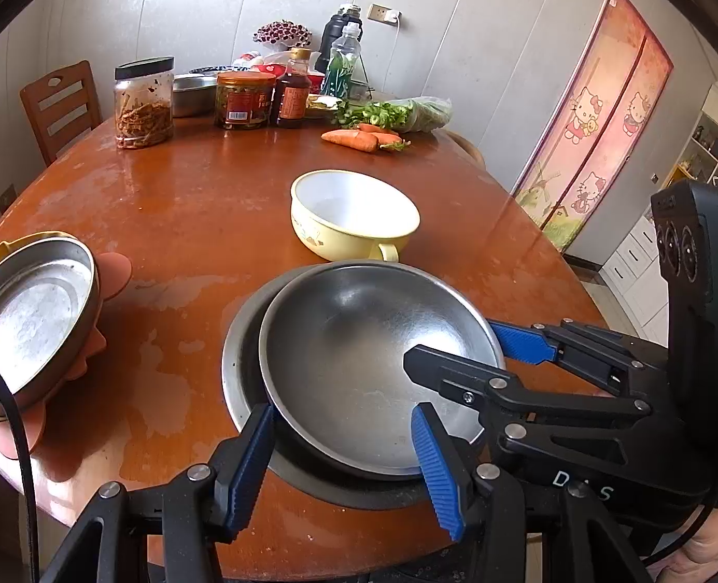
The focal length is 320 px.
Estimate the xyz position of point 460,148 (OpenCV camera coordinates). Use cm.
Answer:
(25.8, -37.1, 73.0)

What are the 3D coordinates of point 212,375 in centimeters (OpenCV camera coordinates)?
(-8.8, 4.9, 17.3)

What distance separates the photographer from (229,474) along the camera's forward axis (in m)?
0.069

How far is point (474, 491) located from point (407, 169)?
49.2 cm

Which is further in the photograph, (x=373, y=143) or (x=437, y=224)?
(x=373, y=143)

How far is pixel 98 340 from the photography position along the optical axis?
13.6 centimetres

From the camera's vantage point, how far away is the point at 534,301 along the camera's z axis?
0.330 meters

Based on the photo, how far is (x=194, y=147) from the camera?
382 millimetres

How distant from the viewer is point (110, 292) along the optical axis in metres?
0.159

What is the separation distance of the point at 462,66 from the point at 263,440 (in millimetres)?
1531

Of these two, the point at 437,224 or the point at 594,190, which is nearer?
the point at 437,224

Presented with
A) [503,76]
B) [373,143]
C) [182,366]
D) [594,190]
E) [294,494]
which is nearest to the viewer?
[294,494]

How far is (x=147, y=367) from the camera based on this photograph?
162 millimetres

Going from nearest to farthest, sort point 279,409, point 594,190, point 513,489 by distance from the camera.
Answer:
1. point 513,489
2. point 279,409
3. point 594,190

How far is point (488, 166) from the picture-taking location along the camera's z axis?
5.024 feet

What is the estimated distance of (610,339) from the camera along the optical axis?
0.431 ft

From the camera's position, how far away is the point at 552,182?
64.99 inches

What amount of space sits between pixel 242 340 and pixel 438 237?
0.276 metres

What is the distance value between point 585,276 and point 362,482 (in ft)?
9.963

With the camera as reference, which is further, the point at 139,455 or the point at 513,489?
the point at 139,455

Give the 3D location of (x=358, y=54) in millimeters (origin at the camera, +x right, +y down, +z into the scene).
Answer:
(5, -573, 608)

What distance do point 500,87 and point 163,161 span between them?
1491 millimetres

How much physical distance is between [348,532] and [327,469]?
5.7cm
